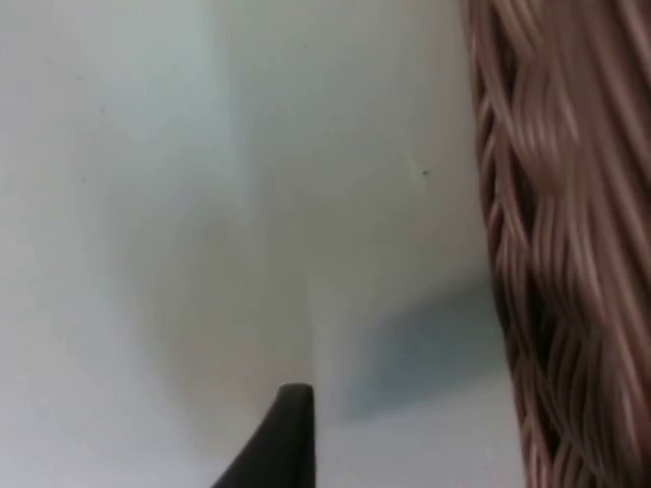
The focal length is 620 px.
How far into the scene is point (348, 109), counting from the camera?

5.0 in

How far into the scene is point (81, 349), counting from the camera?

4.7 in

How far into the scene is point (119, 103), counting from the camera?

4.5 in

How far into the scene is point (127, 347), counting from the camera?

4.7 in

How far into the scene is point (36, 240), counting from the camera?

4.5 in

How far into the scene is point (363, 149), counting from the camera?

5.1 in

